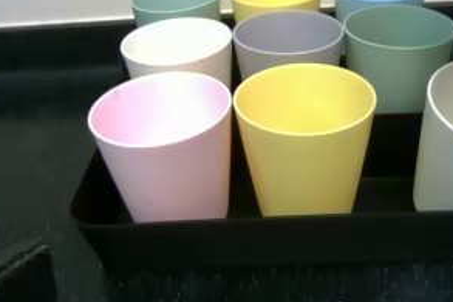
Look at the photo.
Input: The pink cup near column 161, row 116 is fixed in place; which horizontal direction should the tray near column 388, row 233 be shifted to reach it?
Output: left
Input: Would a person carrying the yellow cup near column 305, row 102 over to the pink cup near column 161, row 116 have to move it toward the right or the left side of the photo?
Output: left
Input: Vertical direction only, in the image: which way is the pink cup near column 161, row 116 from the tray near column 388, row 233, up or down?
Output: up
Input: For moving the tray near column 388, row 233 to the yellow cup near column 305, row 102, state the direction in the image: up or down.
Output: up
